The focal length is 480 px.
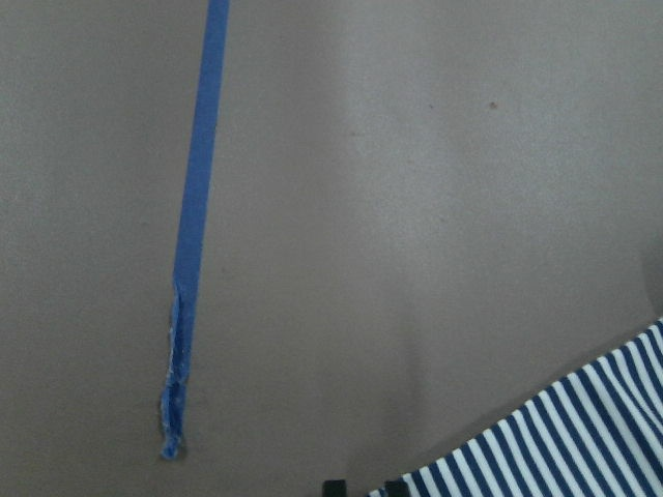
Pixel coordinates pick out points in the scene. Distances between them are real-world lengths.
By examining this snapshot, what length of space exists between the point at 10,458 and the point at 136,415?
43 millimetres

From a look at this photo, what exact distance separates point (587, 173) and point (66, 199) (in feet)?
0.689

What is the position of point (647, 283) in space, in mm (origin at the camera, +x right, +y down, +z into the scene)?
(120, 12, 182)

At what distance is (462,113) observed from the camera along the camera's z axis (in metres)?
0.205

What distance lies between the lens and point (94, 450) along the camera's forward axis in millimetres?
163

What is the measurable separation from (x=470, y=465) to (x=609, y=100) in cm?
16.2

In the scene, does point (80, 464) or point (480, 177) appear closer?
point (80, 464)

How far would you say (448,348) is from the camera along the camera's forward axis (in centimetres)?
17.4

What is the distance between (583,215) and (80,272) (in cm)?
19.6

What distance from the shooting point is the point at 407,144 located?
0.656 feet

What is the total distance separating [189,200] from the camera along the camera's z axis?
0.191 metres

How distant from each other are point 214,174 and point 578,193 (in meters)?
0.147

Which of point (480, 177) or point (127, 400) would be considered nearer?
point (127, 400)

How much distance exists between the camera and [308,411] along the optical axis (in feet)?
0.549

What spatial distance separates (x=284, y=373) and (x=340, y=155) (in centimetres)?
8.9

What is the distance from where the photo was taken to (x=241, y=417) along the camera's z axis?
0.166 meters

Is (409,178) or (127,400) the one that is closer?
(127,400)

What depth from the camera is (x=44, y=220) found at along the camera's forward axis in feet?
0.618

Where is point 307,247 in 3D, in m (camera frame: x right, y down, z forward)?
(-0.010, -0.001, 0.186)

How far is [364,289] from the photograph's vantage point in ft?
0.593

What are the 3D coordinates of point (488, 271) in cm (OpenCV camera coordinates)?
(5.9, 0.8, 18.3)
